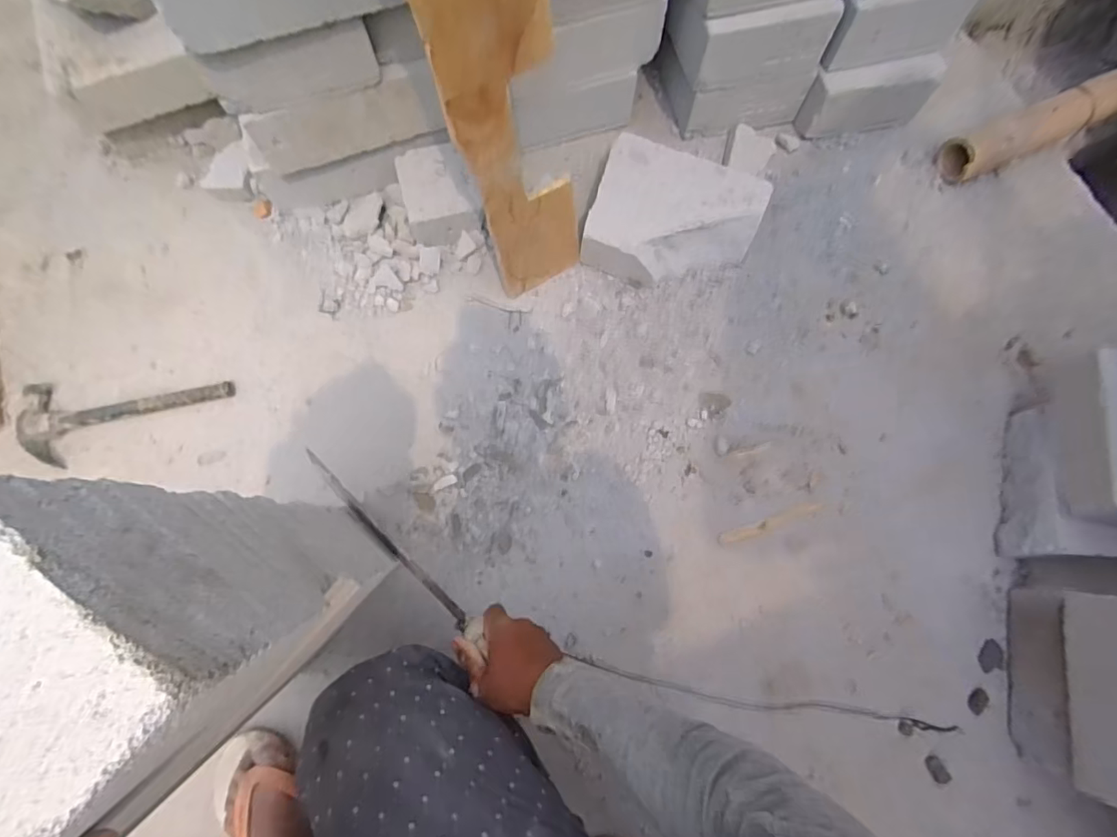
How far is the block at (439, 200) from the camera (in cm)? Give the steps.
Edge pixels: (425, 146), (450, 244)
Real size ≈ 15.6 cm
Size in pixels = sqrt((450 - 425)^2 + (244 - 146)^2) = 101 px
Focal length ≈ 550 px
Depth = focal length * real size / size in pixels = 550 * 15.6 / 101 = 85.0 cm
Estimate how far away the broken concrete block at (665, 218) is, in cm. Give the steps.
Edge pixels: (596, 192), (751, 244)
Real size ≈ 25.0 cm
Size in pixels = sqrt((751 - 596)^2 + (244 - 192)^2) = 163 px
Depth = focal length * real size / size in pixels = 550 * 25.0 / 163 = 84.4 cm
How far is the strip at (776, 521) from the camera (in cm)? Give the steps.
Edge pixels: (719, 542), (821, 505)
Real size ≈ 14.9 cm
Size in pixels = sqrt((821 - 719)^2 + (542 - 505)^2) = 109 px
Depth = focal length * real size / size in pixels = 550 * 14.9 / 109 = 75.2 cm
